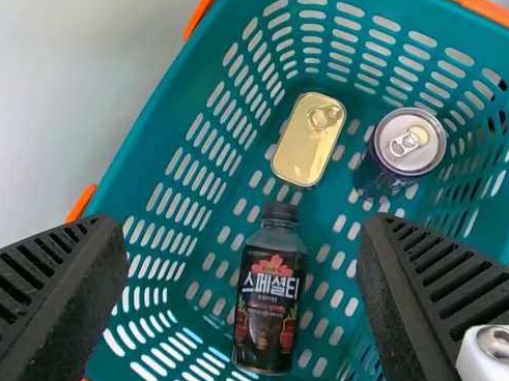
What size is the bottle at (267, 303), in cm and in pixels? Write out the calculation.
Physical size ≈ 16.1 cm
Opposite edges: (259, 371), (281, 203)
Apparent size = sqrt((281 - 259)^2 + (371 - 203)^2) = 169 px
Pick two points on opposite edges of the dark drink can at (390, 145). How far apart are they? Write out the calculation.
Physical size ≈ 5.2 cm
Opposite edges: (377, 125), (415, 181)
Apparent size = sqrt((415 - 377)^2 + (181 - 125)^2) = 68 px
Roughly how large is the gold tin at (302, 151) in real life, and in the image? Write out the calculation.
Physical size ≈ 10.1 cm
Opposite edges: (290, 182), (326, 96)
Apparent size = sqrt((326 - 290)^2 + (182 - 96)^2) = 93 px
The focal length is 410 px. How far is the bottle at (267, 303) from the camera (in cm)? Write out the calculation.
Depth = focal length * physical size / apparent size = 410 * 16.1 / 169 = 39.1 cm
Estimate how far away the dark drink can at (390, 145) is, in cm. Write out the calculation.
Depth = focal length * physical size / apparent size = 410 * 5.2 / 68 = 31.4 cm
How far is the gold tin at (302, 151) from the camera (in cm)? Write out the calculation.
Depth = focal length * physical size / apparent size = 410 * 10.1 / 93 = 44.5 cm
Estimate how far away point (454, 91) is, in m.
0.375
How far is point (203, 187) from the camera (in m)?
0.405
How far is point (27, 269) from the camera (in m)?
0.089
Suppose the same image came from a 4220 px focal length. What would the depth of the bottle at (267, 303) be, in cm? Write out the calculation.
Depth = focal length * physical size / apparent size = 4220 * 16.1 / 169 = 402.0 cm
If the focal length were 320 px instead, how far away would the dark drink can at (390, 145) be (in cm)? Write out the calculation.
Depth = focal length * physical size / apparent size = 320 * 5.2 / 68 = 24.5 cm
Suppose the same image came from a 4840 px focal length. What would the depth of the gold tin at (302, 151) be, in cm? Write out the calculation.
Depth = focal length * physical size / apparent size = 4840 * 10.1 / 93 = 525.6 cm
